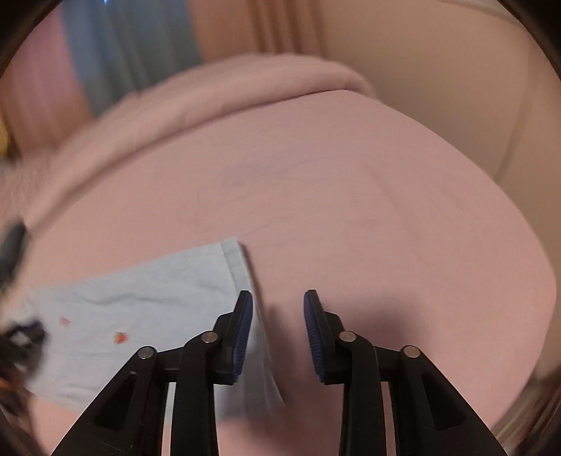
How far is the pants at (147,302) from where the picture was taken? (Unit: centimeters) No need to be exact. Number only.
15

For this image, determine the depth of pixel (363,329). (Unit: centimeters) No need to be exact. Number only.
12

Find the depth of pixel (128,336). (Unit: centimeters) No need to be exact. Number only.
14

What's the z-distance of pixel (418,81) from the camera? (Unit: centimeters) No need to be exact. Number only.
42

Does the camera see pixel (418,293) from a shorter distance than pixel (107,156)? Write 1 for yes and 0 for no.
1

What's the depth of pixel (422,215) in this frame? (Unit: centimeters) No need to be exact. Number only.
16

i need the depth for pixel (163,279)
(Unit: centimeters) No need to be exact. Number only.
16

